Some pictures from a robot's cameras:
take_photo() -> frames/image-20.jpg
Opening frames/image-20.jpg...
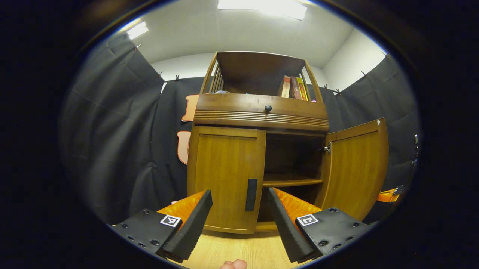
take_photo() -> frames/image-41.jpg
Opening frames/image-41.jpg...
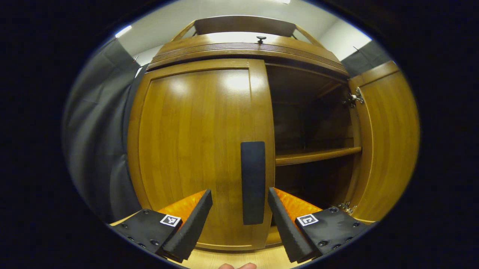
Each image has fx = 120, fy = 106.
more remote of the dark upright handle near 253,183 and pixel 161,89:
pixel 161,89
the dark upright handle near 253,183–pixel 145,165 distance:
0.197 m
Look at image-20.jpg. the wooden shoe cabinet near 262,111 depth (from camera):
0.448 m
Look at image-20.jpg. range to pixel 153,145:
0.854 m
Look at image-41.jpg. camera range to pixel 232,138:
0.187 m
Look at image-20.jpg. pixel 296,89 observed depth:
0.616 m
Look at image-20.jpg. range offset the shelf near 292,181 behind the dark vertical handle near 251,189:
0.068 m
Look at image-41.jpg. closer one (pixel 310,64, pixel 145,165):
pixel 145,165
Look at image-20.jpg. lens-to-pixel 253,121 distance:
0.439 m
